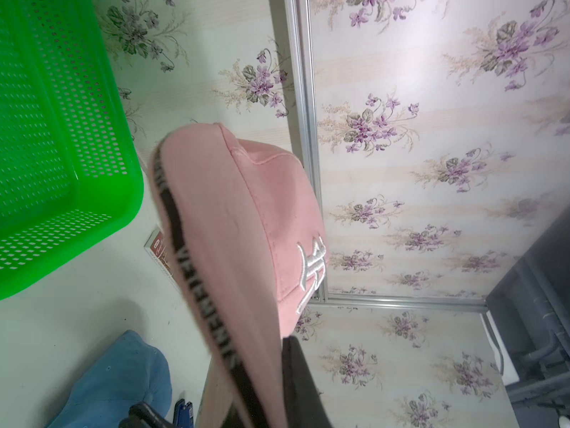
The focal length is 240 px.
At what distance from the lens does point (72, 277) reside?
0.381 metres

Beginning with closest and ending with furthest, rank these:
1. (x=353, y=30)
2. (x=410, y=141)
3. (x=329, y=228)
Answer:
(x=353, y=30)
(x=410, y=141)
(x=329, y=228)

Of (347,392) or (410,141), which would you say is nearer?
(410,141)

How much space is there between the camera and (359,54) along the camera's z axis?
38.5cm

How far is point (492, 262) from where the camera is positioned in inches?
28.90

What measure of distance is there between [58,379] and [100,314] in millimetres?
96

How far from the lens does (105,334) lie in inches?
17.11

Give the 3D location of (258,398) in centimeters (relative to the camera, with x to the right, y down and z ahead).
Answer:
(-0.6, 4.2, 5.8)

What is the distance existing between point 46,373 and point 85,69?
0.411 metres

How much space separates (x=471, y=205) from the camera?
1.932 feet

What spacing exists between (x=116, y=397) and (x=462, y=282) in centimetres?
96.5

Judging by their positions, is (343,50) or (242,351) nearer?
(242,351)

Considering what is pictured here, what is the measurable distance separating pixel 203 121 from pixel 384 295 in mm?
850

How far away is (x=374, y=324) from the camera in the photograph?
91.3 centimetres

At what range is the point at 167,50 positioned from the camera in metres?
0.397

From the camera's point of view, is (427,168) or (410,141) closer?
(410,141)

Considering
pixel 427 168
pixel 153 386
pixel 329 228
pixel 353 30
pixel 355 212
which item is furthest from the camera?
pixel 329 228

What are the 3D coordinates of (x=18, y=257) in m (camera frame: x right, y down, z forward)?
(-0.299, 0.046, 0.261)

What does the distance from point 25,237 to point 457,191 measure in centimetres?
77.7

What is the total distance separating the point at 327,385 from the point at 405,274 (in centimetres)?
44.1

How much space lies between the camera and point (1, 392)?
292mm

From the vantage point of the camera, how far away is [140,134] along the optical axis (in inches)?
19.98

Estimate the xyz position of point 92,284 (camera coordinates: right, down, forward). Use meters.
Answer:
(-0.338, 0.116, 0.412)
